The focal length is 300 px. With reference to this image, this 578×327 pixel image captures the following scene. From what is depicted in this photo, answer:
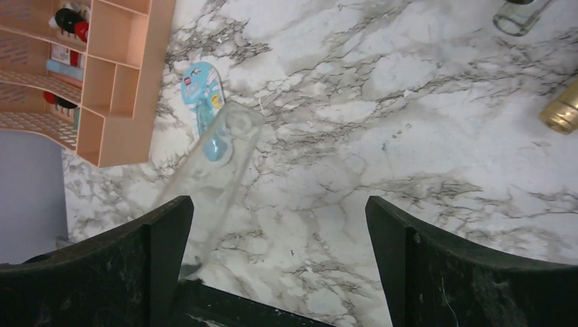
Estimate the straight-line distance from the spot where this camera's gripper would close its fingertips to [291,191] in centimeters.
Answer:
26.3

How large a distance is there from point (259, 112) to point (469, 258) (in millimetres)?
373

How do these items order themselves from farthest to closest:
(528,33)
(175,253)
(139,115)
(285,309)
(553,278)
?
(139,115), (285,309), (528,33), (175,253), (553,278)

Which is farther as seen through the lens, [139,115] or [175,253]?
[139,115]

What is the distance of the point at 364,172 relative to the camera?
36.3cm

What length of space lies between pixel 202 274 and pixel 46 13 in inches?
23.14

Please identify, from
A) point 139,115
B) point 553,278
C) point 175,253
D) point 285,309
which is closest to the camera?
point 553,278

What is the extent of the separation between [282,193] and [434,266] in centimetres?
34.0

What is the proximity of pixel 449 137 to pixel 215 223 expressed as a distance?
0.357 metres

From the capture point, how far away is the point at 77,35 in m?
0.538

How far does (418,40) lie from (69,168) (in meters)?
0.729

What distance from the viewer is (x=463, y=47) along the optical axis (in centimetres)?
30.4

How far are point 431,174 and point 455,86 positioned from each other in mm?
97

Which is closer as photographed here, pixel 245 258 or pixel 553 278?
pixel 553 278

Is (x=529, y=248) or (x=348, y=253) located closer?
(x=529, y=248)

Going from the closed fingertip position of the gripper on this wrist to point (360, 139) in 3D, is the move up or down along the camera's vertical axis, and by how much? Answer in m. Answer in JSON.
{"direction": "up", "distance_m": 0.050}

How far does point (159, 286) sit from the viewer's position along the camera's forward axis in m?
0.111

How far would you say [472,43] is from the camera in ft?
0.986

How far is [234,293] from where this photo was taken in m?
0.478

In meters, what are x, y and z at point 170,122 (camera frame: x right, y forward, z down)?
(-0.205, 0.501, -0.073)

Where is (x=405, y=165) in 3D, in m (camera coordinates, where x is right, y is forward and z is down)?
(0.133, 0.342, 0.000)

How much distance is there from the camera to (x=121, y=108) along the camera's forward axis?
47.6 centimetres

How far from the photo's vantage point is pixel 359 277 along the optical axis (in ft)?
1.249

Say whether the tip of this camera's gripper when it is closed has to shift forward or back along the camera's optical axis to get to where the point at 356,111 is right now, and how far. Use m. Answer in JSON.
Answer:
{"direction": "forward", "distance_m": 0.211}

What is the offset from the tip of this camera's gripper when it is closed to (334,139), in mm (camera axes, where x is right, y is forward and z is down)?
(61, 227, -52)

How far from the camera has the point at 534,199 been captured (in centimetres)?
29.1

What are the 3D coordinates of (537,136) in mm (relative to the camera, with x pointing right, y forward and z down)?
(241, 285, -28)
